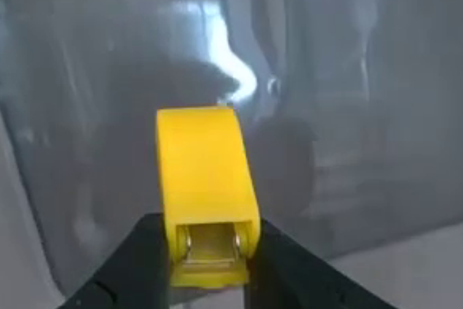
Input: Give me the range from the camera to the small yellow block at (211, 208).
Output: 9.6 cm
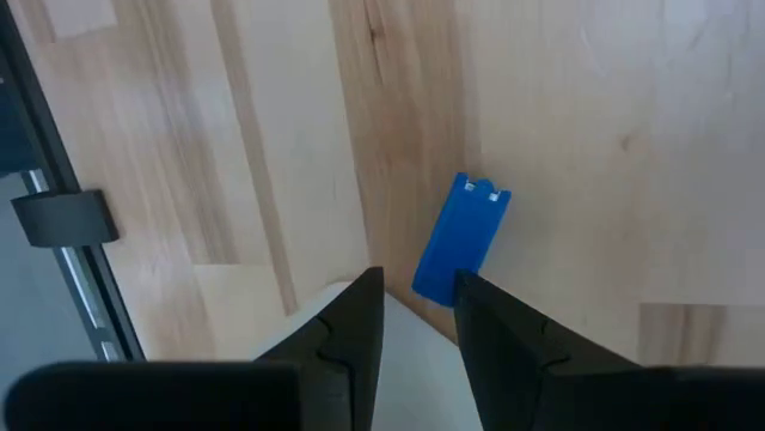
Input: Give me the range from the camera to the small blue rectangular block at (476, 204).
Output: 10.8 cm
